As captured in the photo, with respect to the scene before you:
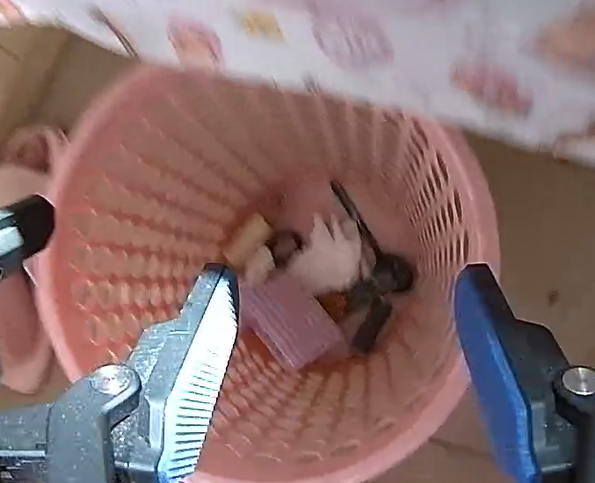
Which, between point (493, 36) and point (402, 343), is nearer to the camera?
point (493, 36)

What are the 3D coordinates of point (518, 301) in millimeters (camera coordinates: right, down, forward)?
(184, 56, 430)

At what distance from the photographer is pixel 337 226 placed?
46.1 cm

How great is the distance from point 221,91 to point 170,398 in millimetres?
266

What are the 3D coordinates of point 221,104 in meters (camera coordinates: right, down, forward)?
(-0.049, -0.086, 0.334)

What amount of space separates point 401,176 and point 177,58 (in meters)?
0.20

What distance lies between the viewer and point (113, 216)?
1.088 feet

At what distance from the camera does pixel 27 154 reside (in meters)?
0.50

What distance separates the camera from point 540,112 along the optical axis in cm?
12.2

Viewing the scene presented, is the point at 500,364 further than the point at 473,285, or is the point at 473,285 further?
the point at 473,285

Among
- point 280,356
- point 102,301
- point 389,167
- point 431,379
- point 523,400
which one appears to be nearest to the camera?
point 523,400

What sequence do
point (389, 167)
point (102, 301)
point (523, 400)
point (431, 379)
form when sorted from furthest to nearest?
point (389, 167) > point (102, 301) > point (431, 379) > point (523, 400)

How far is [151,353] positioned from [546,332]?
0.233 feet

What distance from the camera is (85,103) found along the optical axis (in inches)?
20.89

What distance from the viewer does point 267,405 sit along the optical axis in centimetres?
36.1

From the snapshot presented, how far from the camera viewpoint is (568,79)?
80 mm

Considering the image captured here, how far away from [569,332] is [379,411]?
22.4cm

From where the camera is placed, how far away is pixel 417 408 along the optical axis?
9.77 inches

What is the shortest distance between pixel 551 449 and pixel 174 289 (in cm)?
35.5

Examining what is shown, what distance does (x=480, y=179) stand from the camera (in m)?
0.24

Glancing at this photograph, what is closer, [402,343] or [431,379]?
[431,379]

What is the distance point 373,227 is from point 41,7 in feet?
1.10

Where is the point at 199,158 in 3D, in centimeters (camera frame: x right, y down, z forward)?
(-7.0, -5.8, 37.8)
